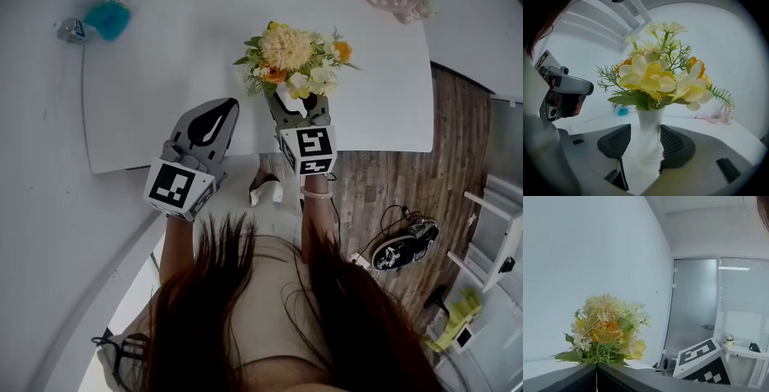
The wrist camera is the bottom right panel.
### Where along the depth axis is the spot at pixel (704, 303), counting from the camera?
Looking through the camera, the spot at pixel (704, 303) is about 2.49 meters away.

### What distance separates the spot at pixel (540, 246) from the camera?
The spot at pixel (540, 246) is at a depth of 0.37 meters.

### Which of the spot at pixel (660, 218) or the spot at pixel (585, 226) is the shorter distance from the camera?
From the camera's viewpoint, the closer of the spot at pixel (660, 218) and the spot at pixel (585, 226) is the spot at pixel (585, 226).

